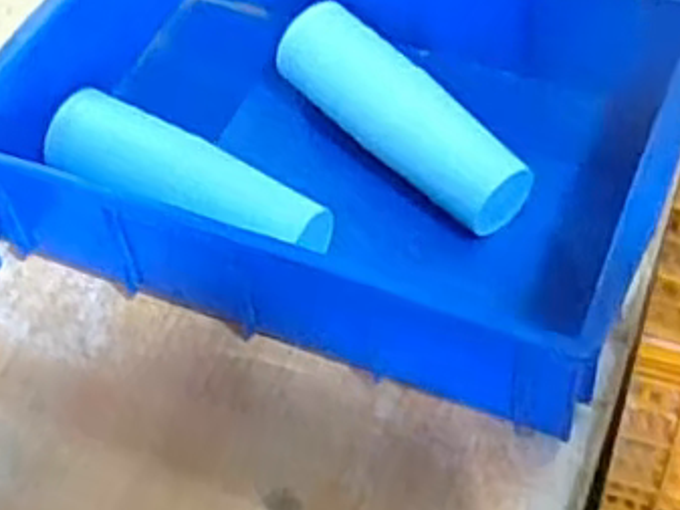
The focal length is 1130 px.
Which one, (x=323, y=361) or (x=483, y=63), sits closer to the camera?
(x=323, y=361)

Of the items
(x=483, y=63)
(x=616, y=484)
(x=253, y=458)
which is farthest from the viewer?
(x=616, y=484)

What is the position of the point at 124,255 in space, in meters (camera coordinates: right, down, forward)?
(-0.127, 0.000, 0.665)

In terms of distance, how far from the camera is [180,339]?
683 millimetres

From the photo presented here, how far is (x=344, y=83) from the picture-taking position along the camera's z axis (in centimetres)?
73.1

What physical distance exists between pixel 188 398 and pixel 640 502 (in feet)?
2.634

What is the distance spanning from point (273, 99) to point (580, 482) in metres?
0.338

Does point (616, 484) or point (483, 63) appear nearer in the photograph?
point (483, 63)

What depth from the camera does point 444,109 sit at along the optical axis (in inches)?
27.83

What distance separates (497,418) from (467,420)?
0.66 inches

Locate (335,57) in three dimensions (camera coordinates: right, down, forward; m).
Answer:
(-0.003, -0.130, 0.735)

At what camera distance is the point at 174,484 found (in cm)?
63.6

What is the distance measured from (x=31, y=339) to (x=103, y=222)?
97 millimetres

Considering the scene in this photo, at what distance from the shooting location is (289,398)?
0.657 meters

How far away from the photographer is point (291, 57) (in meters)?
0.744

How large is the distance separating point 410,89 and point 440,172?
0.059 m

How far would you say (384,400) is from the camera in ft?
2.125

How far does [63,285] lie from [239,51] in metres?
0.216

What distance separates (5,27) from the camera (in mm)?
857

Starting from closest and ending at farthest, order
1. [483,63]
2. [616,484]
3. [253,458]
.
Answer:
[253,458]
[483,63]
[616,484]

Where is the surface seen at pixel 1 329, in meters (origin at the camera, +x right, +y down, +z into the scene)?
(-0.207, 0.045, 0.698)

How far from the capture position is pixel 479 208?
2.261ft
